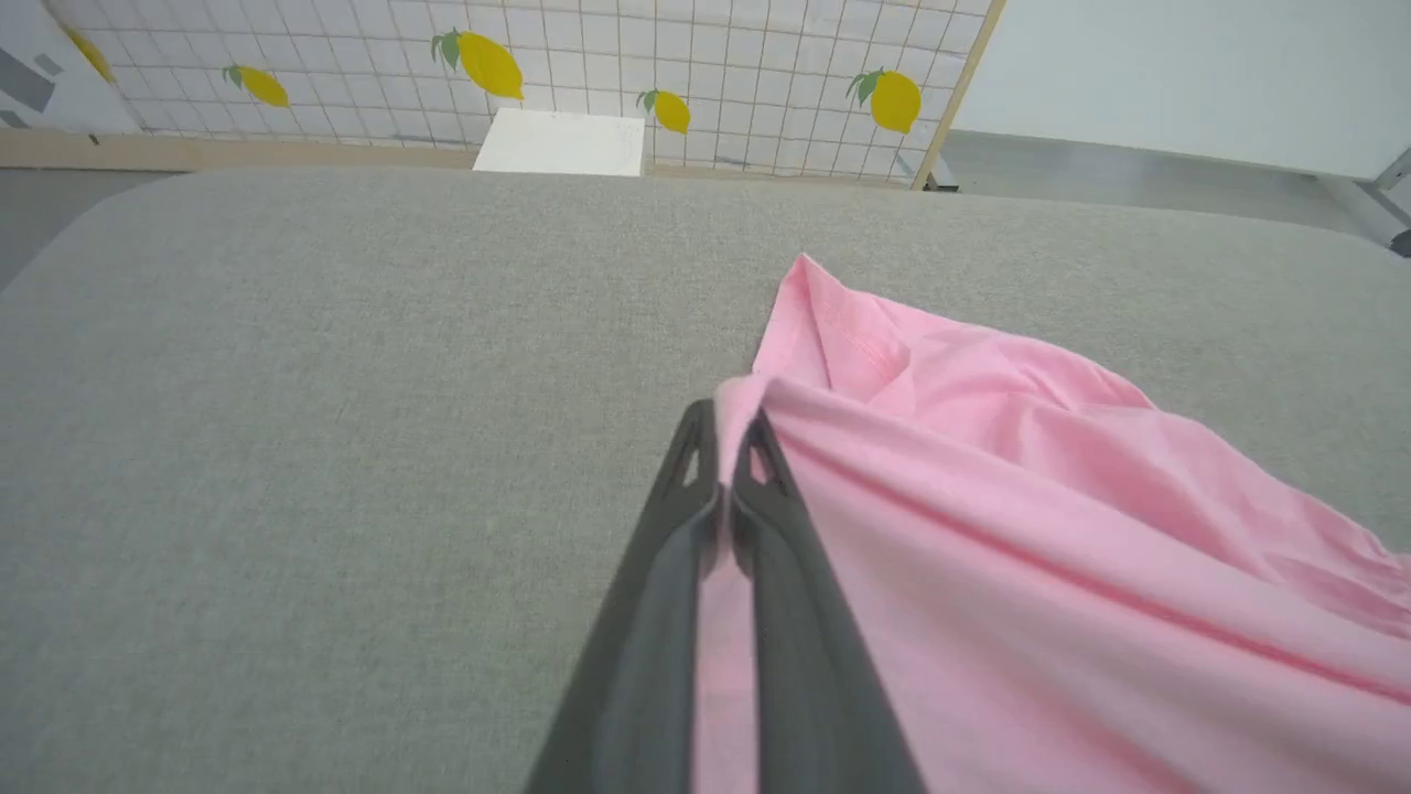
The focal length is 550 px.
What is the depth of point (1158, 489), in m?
0.221
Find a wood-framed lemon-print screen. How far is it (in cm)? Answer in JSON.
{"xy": [661, 67], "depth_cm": 69.9}
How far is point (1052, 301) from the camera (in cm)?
31.9
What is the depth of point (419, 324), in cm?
26.9
